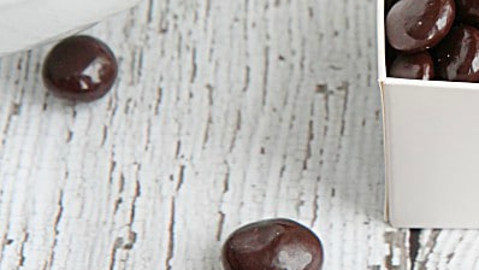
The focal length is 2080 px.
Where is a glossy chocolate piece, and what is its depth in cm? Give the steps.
Pixel: (273, 257)
Endpoints: (223, 257), (324, 256)
Apparent size = sqrt((324 - 223)^2 + (257 - 256)^2) = 101 px
Actual size: about 2.0 cm
Distance from the camera = focal length * actual size / apparent size = 2080 * 2.0 / 101 = 41.2 cm
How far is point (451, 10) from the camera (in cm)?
39.5
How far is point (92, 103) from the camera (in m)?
0.439
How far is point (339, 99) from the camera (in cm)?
44.2
